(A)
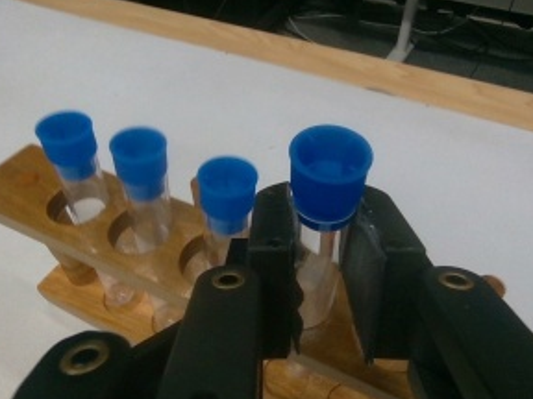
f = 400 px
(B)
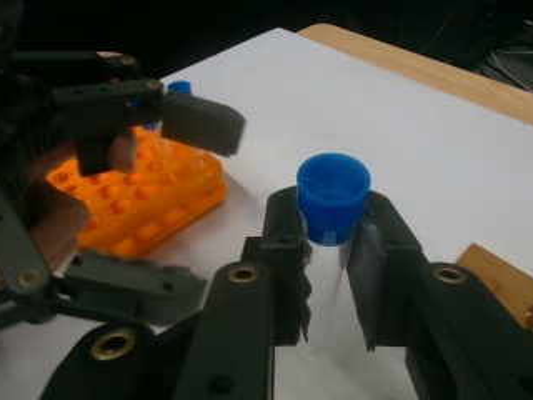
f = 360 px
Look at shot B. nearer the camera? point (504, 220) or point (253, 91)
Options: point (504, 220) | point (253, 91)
point (504, 220)
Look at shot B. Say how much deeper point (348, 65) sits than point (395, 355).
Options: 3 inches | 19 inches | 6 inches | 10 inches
10 inches
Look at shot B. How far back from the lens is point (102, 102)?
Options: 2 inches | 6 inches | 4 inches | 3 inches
6 inches
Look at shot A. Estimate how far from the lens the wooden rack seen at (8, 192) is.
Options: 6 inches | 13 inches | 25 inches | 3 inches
6 inches
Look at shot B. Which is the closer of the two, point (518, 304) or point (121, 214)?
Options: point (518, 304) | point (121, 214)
point (518, 304)
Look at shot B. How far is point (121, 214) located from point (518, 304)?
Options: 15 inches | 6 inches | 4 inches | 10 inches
10 inches
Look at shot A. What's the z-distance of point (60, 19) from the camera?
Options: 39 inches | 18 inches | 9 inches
18 inches
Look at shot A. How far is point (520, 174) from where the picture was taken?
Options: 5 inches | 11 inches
11 inches
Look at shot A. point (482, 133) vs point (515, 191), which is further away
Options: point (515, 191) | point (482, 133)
point (482, 133)
